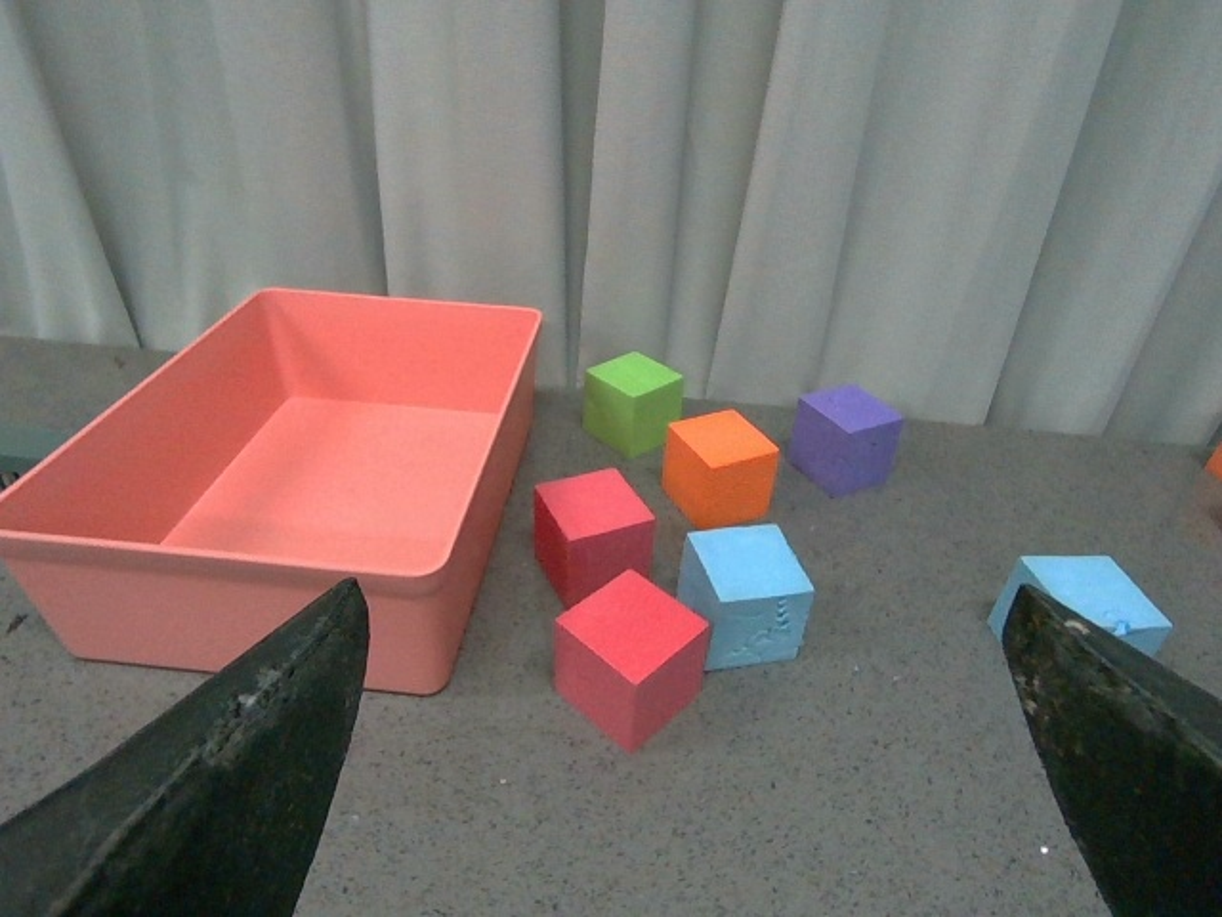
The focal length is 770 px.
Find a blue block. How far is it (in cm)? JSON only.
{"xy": [745, 581], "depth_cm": 43.3}
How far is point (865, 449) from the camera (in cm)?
59.4
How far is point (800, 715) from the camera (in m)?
0.431
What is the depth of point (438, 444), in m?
0.638
